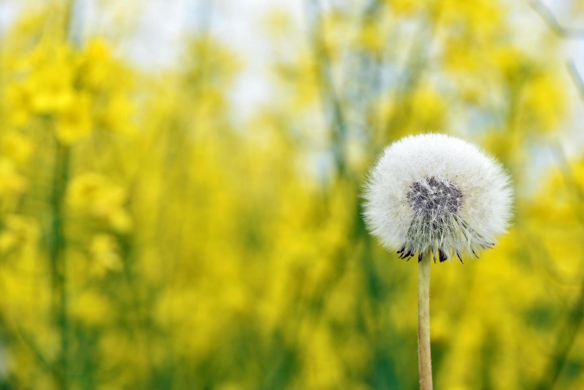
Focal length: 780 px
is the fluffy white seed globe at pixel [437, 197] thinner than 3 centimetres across nope
